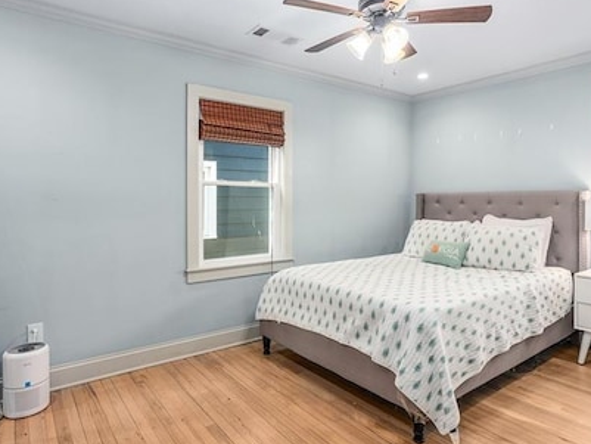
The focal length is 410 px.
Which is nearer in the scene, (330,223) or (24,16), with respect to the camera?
(24,16)

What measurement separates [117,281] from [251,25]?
217 centimetres

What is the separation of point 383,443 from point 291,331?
1.14 m

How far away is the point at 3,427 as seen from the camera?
2.53 meters

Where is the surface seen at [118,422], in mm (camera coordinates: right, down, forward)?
(-1030, 1173, 2547)

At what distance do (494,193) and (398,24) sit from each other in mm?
2502

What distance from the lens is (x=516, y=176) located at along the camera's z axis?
13.1ft

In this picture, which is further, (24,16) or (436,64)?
(436,64)

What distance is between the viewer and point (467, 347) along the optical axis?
2.31m

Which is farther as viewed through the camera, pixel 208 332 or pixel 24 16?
pixel 208 332

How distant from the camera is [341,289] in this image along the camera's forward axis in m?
2.76

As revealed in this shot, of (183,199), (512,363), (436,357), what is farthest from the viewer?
(183,199)

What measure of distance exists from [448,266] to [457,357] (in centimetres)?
138

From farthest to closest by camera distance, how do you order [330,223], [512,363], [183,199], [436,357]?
[330,223] > [183,199] > [512,363] > [436,357]

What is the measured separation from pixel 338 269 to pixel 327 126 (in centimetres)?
169

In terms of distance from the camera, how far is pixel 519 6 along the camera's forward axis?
8.36 ft

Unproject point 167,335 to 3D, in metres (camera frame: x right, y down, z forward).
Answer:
(-1.02, 0.91, 3.42)

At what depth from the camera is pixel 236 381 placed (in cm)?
304

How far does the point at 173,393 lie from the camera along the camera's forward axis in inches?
114

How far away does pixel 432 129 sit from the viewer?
4.79 m

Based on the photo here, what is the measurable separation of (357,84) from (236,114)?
5.17ft

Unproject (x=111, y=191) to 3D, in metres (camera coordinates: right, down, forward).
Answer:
(-1.36, -0.24, 3.12)

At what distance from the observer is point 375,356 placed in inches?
93.8
